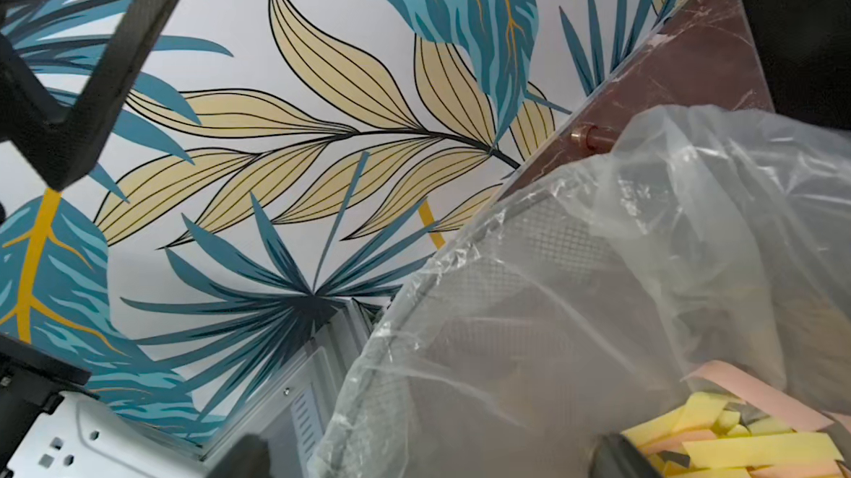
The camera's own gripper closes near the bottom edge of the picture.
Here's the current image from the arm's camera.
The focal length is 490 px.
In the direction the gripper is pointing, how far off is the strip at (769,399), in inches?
The strip at (769,399): 4.6 inches.
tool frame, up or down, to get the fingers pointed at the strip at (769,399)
For pointing at the strip at (769,399), the required vertical shift in the gripper's own frame is down.
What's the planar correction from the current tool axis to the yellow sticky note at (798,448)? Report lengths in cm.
You'd move 19.7 centimetres to the right and 14.8 centimetres down.
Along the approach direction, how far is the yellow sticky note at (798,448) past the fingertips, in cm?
About 11.2 centimetres along the axis.
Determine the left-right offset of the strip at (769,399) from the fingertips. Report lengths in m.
Close to 0.176 metres to the right.
